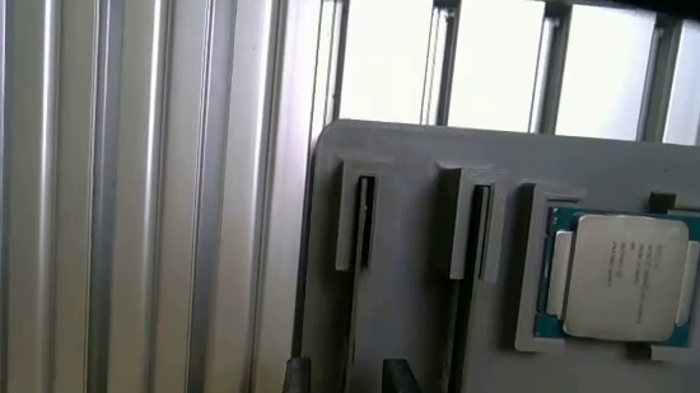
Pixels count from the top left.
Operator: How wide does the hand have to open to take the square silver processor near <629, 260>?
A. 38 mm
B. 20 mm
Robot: A. 38 mm
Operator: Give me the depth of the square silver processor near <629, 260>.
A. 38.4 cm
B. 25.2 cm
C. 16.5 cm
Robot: C. 16.5 cm
